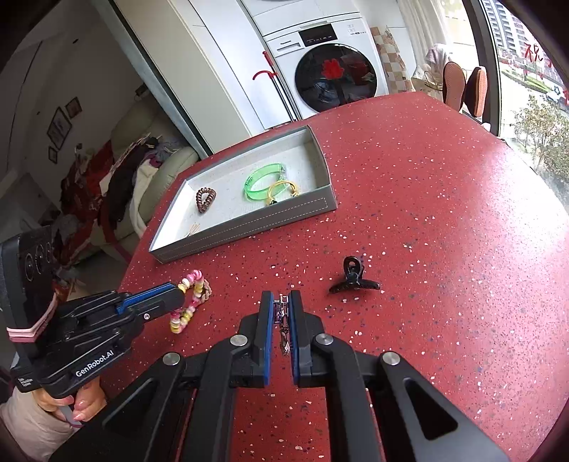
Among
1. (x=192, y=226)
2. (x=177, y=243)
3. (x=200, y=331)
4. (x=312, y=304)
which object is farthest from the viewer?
(x=192, y=226)

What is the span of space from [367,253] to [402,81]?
143.5 cm

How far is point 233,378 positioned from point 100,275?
103.19 inches

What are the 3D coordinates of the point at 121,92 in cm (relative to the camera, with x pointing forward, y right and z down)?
(138.6, -161.1, -154.1)

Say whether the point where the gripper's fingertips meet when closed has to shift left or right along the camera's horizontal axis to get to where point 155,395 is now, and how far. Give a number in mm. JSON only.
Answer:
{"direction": "left", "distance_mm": 37}

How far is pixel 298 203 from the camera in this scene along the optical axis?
239 mm

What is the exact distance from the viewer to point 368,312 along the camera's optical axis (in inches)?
6.36

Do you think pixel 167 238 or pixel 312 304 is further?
pixel 167 238

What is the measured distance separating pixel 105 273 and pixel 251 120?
6.715 feet

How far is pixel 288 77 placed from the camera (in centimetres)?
101.1

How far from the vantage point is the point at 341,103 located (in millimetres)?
1101

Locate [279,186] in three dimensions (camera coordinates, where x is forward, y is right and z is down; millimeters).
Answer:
(302, 2, -80)

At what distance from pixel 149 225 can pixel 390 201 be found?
1.697ft

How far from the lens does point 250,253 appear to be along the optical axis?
261 mm

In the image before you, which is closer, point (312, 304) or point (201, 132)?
point (312, 304)

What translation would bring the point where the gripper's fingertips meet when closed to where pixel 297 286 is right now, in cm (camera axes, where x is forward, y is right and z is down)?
(7.6, 1.7, 0.6)

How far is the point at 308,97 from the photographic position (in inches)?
43.33

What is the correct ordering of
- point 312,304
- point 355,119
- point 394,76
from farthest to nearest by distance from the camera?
1. point 394,76
2. point 355,119
3. point 312,304

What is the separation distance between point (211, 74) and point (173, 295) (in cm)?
110.2

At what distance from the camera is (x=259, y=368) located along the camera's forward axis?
64 millimetres

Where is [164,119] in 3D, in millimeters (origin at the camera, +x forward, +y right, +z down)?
(1235, -816, -884)

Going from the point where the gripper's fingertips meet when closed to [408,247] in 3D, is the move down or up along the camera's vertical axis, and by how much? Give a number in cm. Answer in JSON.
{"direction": "up", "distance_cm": 3.2}

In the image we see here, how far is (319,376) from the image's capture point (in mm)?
61

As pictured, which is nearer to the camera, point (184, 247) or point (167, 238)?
point (184, 247)

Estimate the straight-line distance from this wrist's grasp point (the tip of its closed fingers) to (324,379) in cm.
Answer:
7.0

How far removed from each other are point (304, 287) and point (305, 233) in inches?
2.65

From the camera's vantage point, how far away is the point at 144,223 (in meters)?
1.072
